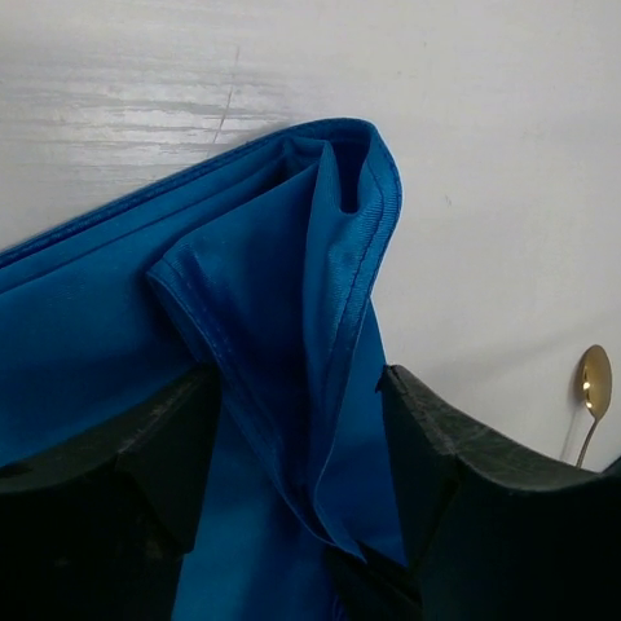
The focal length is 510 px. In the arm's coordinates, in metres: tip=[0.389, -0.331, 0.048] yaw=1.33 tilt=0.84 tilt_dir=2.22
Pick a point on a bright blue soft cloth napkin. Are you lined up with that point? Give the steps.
Bright blue soft cloth napkin: at (239, 264)
Spot straight below the gripper: (274, 358)
Gap right in the image ≈ -0.010 m
Gap up in the image ≈ 0.031 m
Image right, in the arm's axes = (cos(yaw), sin(yaw)) = (cos(1.33), sin(1.33)) = (0.238, 0.971)
Image up, in the arm's axes = (-sin(yaw), cos(yaw)) = (-0.971, 0.238)
Move = gap right × image right + gap up × image up = -0.010 × (0.238, 0.971) + 0.031 × (-0.971, 0.238) = (-0.032, -0.002) m
Goal = tip + move = (0.389, -0.331) + (-0.032, -0.002) = (0.357, -0.333) m
Distance to move = √((-0.032)² + (-0.002)²) = 0.032 m
Lined up (within 0.02 m)? 0.032 ≥ 0.02, so no
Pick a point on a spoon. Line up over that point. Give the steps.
Spoon: at (595, 368)
Spot straight below the gripper: (274, 358)
Gap right in the image ≈ 0.250 m
Gap up in the image ≈ -0.067 m
Image right, in the arm's axes = (cos(yaw), sin(yaw)) = (cos(1.33), sin(1.33)) = (0.238, 0.971)
Image up, in the arm's axes = (-sin(yaw), cos(yaw)) = (-0.971, 0.238)
Move = gap right × image right + gap up × image up = 0.250 × (0.238, 0.971) + (-0.067) × (-0.971, 0.238) = (0.125, 0.227) m
Goal = tip + move = (0.389, -0.331) + (0.125, 0.227) = (0.514, -0.104) m
Distance to move = √(0.125² + 0.227²) = 0.259 m
Lined up to begin with (within 0.02 m)? 0.259 ≥ 0.02, so no
